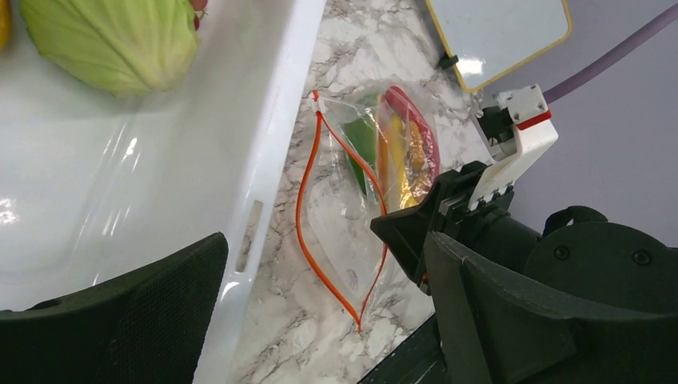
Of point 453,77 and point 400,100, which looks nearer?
point 400,100

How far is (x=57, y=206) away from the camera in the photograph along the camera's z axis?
0.786 ft

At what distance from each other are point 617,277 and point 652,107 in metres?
0.626

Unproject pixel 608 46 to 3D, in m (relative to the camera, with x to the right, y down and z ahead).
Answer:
(0.464, -0.260, 0.596)

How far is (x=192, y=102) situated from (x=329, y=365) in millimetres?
310

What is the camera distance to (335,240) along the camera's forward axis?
1.361ft

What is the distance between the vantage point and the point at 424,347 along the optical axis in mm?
511

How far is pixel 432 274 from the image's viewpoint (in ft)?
0.448

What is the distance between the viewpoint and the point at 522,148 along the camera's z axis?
0.666 ft

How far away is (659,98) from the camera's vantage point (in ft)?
1.871

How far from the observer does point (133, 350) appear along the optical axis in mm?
81

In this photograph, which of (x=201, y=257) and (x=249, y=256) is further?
(x=249, y=256)

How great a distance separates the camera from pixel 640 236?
0.468 ft

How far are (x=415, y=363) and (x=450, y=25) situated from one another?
542 millimetres

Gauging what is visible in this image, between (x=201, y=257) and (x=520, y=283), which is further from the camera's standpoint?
(x=201, y=257)

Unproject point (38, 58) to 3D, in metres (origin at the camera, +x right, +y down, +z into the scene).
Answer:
(-0.209, -0.095, 0.236)

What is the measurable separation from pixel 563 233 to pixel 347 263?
0.956ft

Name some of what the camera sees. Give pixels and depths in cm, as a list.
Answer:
- green cabbage [112,41]: 20.2 cm
